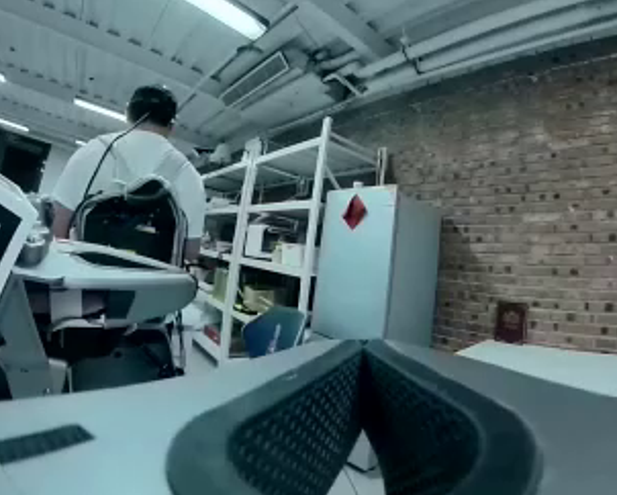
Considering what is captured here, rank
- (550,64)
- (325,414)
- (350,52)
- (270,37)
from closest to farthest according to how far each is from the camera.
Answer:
(325,414)
(550,64)
(350,52)
(270,37)

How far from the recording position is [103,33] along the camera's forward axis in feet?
8.043

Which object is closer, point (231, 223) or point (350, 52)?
point (350, 52)

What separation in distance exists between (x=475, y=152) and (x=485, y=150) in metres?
0.072

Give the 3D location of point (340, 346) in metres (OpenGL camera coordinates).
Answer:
(0.010, -0.035, -0.110)

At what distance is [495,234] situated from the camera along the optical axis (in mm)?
1598

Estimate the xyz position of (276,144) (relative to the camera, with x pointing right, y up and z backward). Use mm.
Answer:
(-394, 1186, -3513)

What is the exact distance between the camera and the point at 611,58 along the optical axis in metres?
1.019

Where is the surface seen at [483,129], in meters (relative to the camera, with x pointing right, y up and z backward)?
(1.110, 0.735, -1.680)

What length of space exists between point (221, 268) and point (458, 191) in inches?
82.99

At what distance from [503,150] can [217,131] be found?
429.1cm

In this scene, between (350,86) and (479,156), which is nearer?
(479,156)

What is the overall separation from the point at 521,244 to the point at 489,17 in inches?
52.27

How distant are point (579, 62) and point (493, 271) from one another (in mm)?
1386

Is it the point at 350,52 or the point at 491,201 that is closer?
the point at 491,201

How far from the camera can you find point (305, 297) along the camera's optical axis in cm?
185.0

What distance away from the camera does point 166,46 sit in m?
2.645

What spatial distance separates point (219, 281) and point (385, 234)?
184.9cm

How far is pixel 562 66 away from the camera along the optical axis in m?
1.255

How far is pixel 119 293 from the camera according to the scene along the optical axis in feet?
0.580

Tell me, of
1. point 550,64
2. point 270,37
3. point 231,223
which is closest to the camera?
point 550,64

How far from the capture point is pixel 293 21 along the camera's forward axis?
208.7 centimetres

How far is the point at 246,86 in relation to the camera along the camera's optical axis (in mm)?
2781
